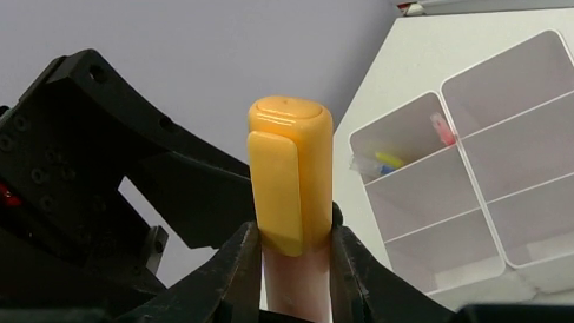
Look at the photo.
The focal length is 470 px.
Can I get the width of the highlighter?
22 mm
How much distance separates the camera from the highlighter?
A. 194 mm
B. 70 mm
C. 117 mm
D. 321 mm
C. 117 mm
